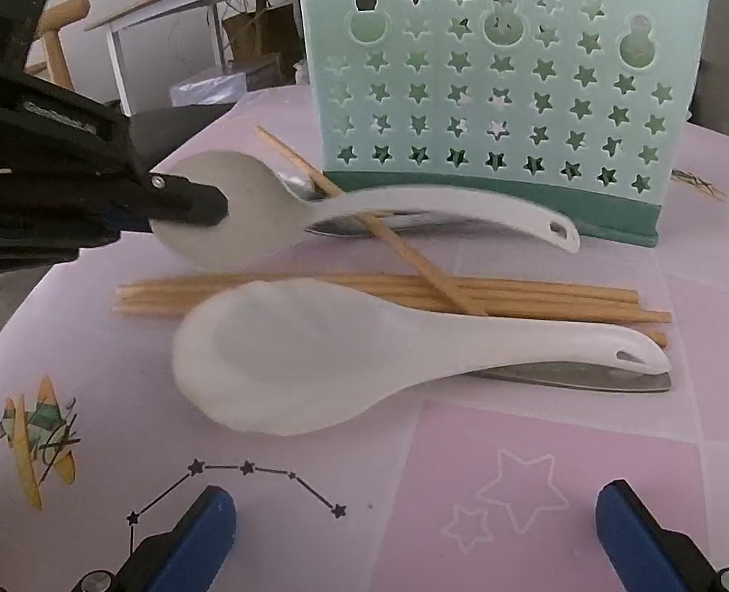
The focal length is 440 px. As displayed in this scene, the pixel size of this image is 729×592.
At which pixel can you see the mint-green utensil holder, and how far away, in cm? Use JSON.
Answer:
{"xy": [501, 87], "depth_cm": 17.7}

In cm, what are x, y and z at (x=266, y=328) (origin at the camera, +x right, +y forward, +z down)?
(-3.4, 15.1, 1.1)

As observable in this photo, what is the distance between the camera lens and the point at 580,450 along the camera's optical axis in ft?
0.38

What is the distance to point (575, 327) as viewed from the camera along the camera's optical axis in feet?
0.45

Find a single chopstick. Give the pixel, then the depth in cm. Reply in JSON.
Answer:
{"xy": [375, 231], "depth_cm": 19.4}

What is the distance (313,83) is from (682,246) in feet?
0.69

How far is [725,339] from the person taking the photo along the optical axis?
0.14m

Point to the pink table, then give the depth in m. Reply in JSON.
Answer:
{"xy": [562, 541], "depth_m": 0.095}

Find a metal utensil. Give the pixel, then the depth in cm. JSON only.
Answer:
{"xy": [577, 377], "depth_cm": 13.7}

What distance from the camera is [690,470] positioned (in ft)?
0.34

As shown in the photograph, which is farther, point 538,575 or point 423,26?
point 423,26

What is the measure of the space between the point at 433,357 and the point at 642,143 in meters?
0.15

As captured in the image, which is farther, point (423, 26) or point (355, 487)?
point (423, 26)

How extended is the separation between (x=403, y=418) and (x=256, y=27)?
1.94 m

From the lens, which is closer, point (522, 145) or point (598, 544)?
point (598, 544)

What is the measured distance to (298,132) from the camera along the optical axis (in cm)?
36.1

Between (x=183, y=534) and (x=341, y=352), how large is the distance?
8.0cm

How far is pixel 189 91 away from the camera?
1.25 meters

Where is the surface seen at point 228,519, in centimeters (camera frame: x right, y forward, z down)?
(-3.7, 10.1, 5.6)

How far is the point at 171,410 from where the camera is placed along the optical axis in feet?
0.47

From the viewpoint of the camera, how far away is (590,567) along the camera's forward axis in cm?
8.7
